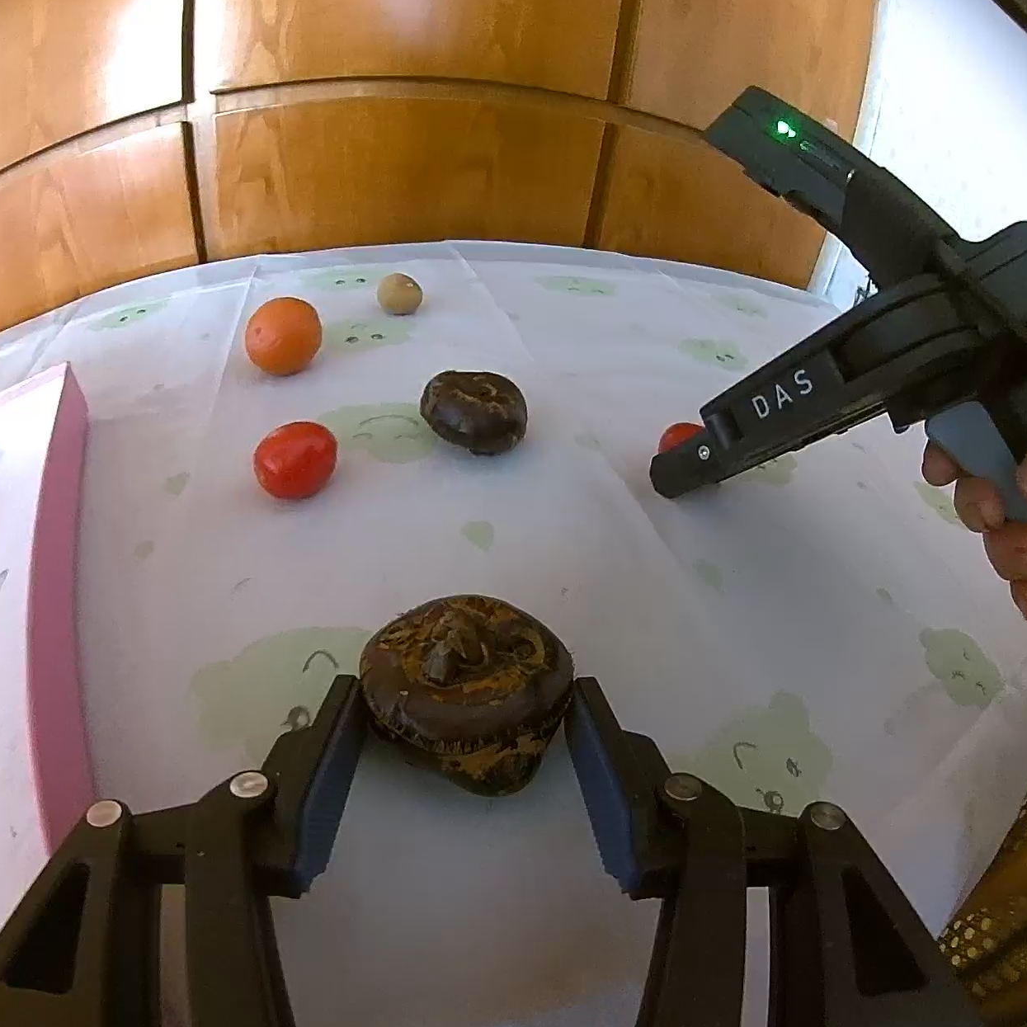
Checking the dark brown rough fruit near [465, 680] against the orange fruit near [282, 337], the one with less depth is the dark brown rough fruit.
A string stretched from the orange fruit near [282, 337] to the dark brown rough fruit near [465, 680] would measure 18.7cm.
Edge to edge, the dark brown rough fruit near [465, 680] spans 4.5cm.
